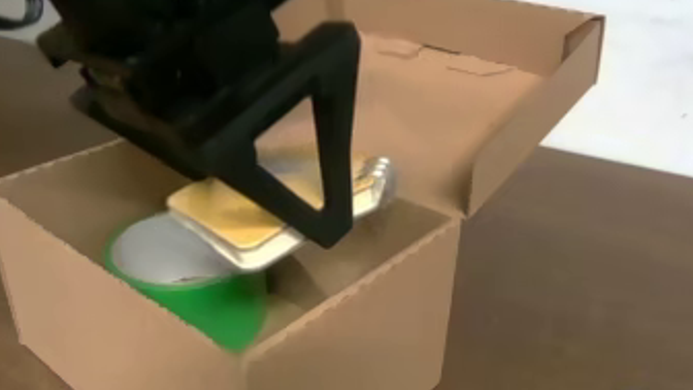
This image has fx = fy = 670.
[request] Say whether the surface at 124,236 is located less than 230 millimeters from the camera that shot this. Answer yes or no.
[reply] no
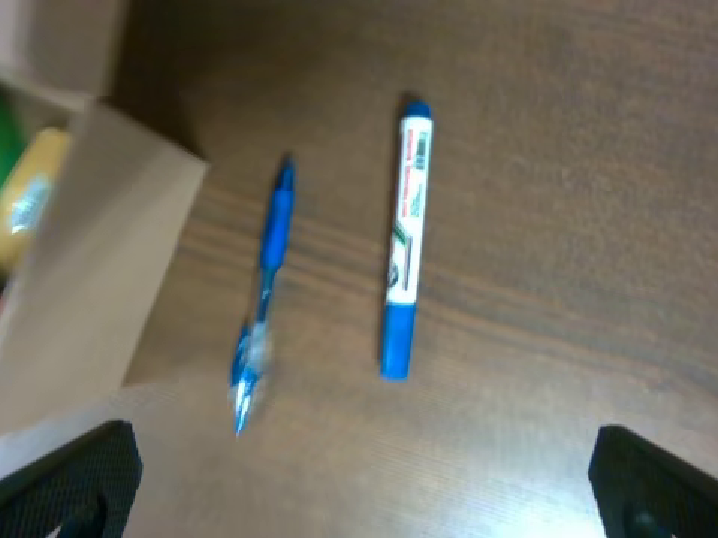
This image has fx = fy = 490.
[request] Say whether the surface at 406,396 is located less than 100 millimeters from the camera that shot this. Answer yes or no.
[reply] no
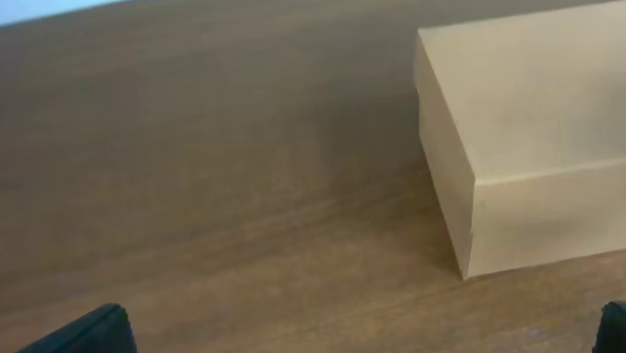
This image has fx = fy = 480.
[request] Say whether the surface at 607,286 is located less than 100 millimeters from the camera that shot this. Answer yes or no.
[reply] no
